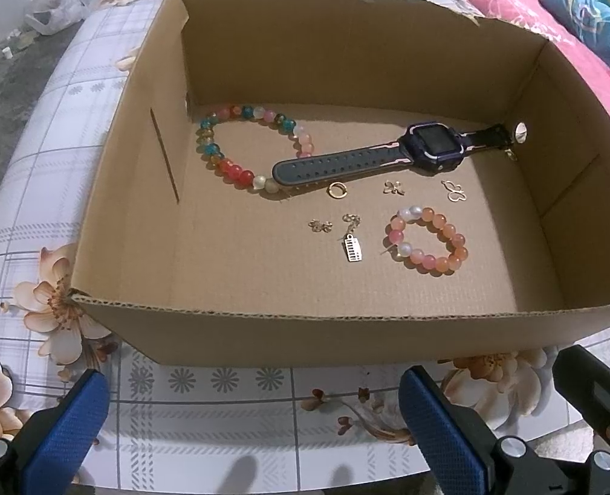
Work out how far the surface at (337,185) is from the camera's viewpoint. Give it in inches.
The estimated depth of the surface at (337,185) from the camera is 10.2 in.
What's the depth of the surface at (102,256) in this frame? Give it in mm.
Measured from the camera, the surface at (102,256) is 111 mm away.
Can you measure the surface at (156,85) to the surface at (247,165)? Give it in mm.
A straight line from the surface at (156,85) to the surface at (247,165) would be 99 mm long.
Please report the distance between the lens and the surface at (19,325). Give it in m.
The surface at (19,325) is at a depth of 0.183 m.
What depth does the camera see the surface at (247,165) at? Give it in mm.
In this image, the depth of the surface at (247,165) is roughly 261 mm.
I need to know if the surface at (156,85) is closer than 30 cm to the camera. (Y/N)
Y.
